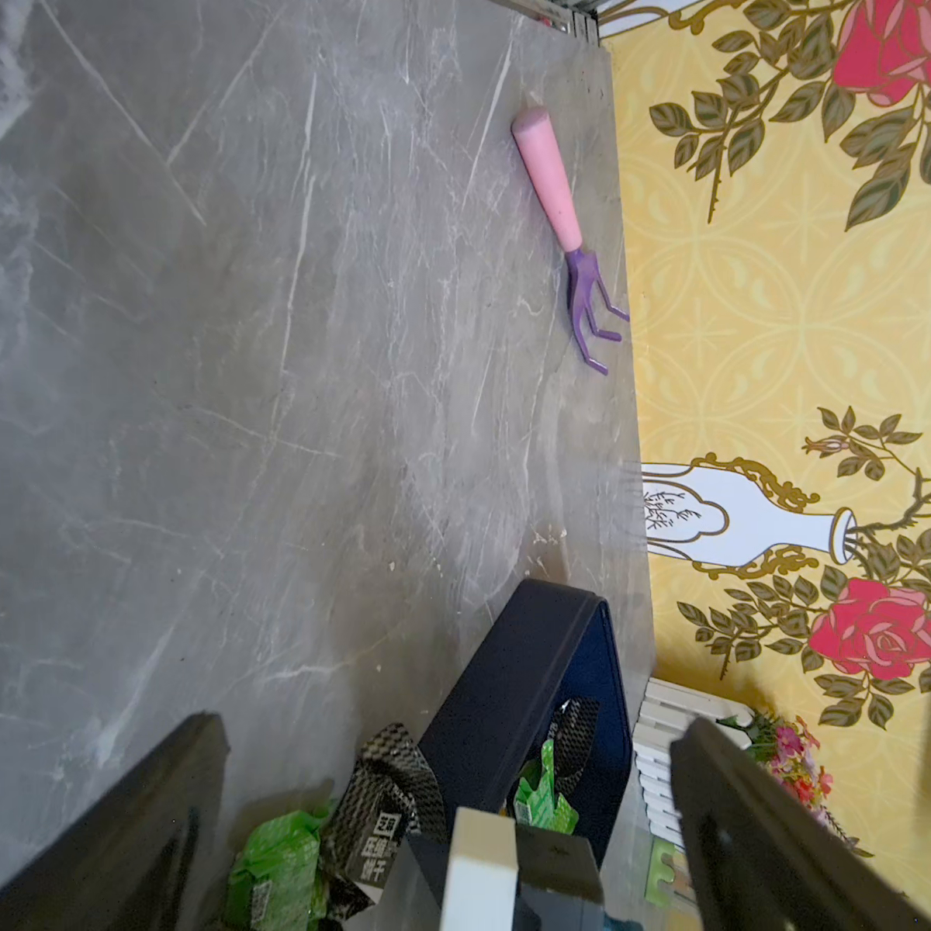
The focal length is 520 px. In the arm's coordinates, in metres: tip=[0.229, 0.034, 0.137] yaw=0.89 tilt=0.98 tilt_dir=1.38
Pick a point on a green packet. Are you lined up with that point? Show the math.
Green packet: pixel (277, 890)
Where the gripper would land, going straight down: (124, 594)
Gap right in the image: about 0.044 m
Gap up in the image: about -0.123 m
Image right, in the arm's axes = (cos(yaw), sin(yaw)) = (cos(0.89), sin(0.89)) = (0.629, 0.777)
Image up, in the arm's axes = (-sin(yaw), cos(yaw)) = (-0.777, 0.629)
Move = gap right * image right + gap up * image up = 0.044 * (0.629, 0.777) + (-0.123) * (-0.777, 0.629) = (0.123, -0.043) m
New position = tip + move = (0.229, 0.034) + (0.123, -0.043) = (0.352, -0.009) m
Distance to move = sqrt(0.123^2 + (-0.043)^2) = 0.130 m
Lined up (within 0.02 m)? 0.130 >= 0.02, so no
